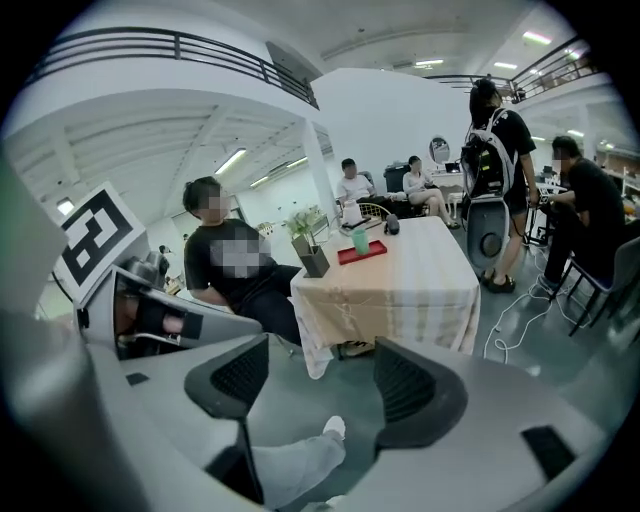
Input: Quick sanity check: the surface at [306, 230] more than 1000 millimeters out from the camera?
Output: no
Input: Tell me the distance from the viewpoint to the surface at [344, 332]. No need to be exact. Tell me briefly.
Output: Approximately 589 millimeters.
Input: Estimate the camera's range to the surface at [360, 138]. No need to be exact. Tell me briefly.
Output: I'd say 2682 millimeters.
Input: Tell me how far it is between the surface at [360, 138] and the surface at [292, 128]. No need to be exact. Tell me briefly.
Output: The distance is about 1514 millimeters.
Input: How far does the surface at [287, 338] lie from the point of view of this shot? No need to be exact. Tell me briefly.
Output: 633 millimeters, roughly.
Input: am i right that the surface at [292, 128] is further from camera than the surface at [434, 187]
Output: yes
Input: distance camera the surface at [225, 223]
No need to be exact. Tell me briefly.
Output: The surface at [225, 223] sits about 800 millimeters away.
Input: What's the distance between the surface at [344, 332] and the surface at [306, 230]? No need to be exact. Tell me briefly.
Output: Around 452 millimeters.
